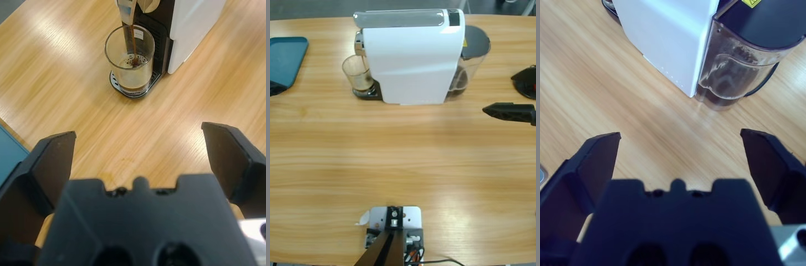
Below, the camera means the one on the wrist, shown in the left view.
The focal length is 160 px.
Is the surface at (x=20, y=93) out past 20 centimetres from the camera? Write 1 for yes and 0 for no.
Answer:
1
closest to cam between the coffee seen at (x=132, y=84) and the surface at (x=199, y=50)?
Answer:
coffee seen at (x=132, y=84)
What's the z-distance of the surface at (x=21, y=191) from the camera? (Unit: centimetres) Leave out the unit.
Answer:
7.1
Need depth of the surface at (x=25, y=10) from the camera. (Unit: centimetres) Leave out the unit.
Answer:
41.5
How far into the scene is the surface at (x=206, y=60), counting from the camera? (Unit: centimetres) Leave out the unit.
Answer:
35.1
